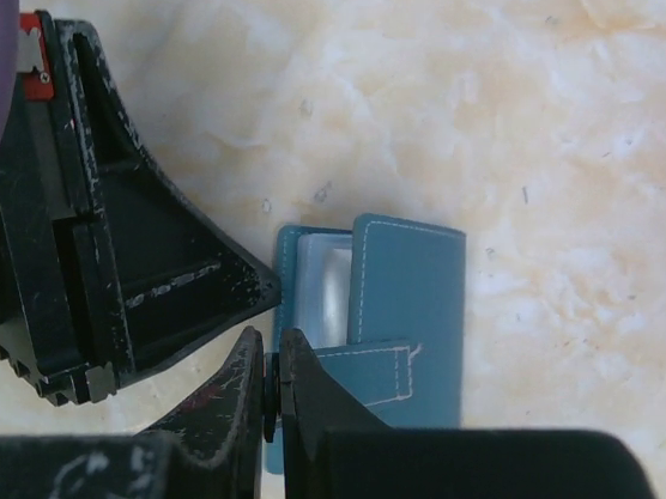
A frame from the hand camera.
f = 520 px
Of the two, the spot at pixel (393, 449) and the spot at pixel (266, 30), the farther is the spot at pixel (266, 30).
In this image, the depth of the spot at pixel (229, 107) is roughly 22 centimeters.
Out of the spot at pixel (96, 221) and the spot at pixel (179, 272), the one further from the camera is the spot at pixel (179, 272).
With the spot at pixel (125, 321) set to zero depth, the spot at pixel (370, 238) sits at 4 centimeters.
